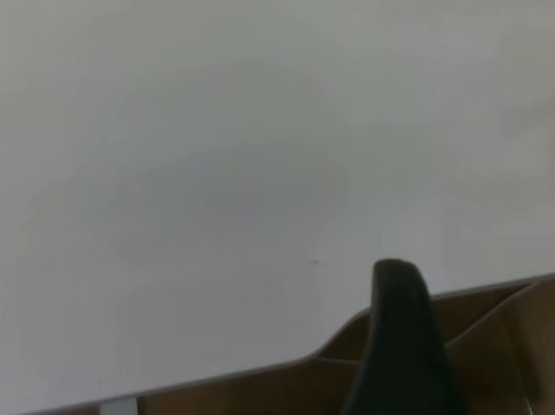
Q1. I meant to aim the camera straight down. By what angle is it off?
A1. 21 degrees

